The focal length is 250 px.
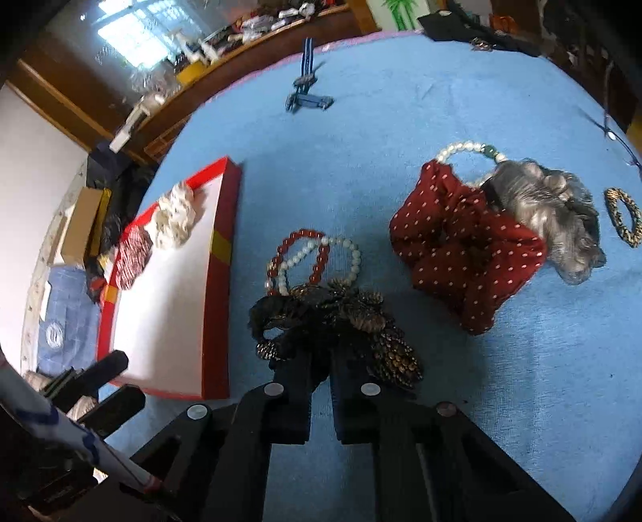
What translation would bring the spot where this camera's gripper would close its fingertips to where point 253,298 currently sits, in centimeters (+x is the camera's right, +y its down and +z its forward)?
(-5.3, -1.9, 6.9)

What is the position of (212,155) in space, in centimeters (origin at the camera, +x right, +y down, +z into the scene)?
(-16.8, -19.6, 33.7)

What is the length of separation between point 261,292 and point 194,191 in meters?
0.21

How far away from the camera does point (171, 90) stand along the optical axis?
0.57m

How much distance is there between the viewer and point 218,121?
401mm

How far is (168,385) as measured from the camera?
201mm

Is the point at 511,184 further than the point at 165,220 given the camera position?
No

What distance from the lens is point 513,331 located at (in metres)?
0.11

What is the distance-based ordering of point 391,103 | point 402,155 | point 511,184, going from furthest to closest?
point 391,103
point 402,155
point 511,184

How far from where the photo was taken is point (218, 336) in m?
0.19

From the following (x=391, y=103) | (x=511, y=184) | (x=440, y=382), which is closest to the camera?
(x=511, y=184)

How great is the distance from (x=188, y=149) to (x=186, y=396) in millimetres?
460

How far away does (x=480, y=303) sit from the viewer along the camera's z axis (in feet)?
0.33

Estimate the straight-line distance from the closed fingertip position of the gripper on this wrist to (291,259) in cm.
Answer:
8.7

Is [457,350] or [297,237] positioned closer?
[457,350]

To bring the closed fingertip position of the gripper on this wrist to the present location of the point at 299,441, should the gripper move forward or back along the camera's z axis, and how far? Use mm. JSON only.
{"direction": "back", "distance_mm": 64}

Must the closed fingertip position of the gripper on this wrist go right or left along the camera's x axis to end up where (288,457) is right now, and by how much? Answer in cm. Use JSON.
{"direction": "left", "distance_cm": 2.1}

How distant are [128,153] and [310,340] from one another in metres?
1.42

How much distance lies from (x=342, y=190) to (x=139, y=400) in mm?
216

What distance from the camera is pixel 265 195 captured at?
0.24 metres

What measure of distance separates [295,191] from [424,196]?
134 millimetres

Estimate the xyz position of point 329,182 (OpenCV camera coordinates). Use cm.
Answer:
(1.1, -8.7, 21.2)

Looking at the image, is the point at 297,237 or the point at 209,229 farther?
the point at 209,229

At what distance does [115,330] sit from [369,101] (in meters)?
0.48

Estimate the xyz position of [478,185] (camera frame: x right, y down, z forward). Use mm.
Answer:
(126, -72, 151)

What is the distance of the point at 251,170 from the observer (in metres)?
0.27

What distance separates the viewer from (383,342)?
119 millimetres
